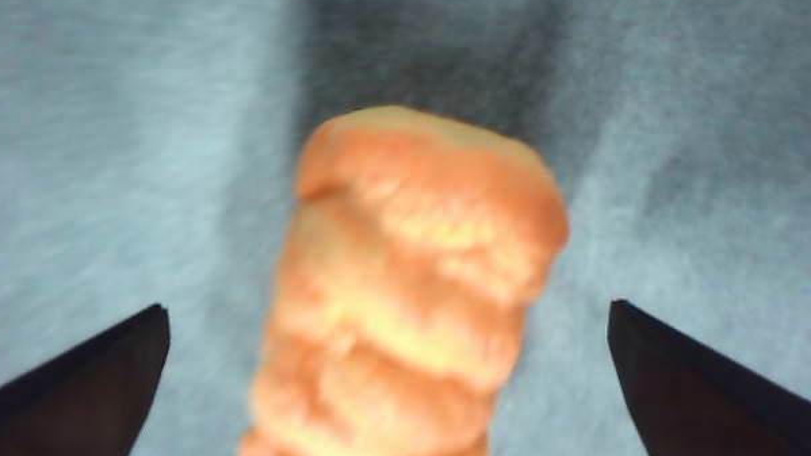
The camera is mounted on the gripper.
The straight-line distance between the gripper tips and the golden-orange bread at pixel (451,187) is three centimetres.
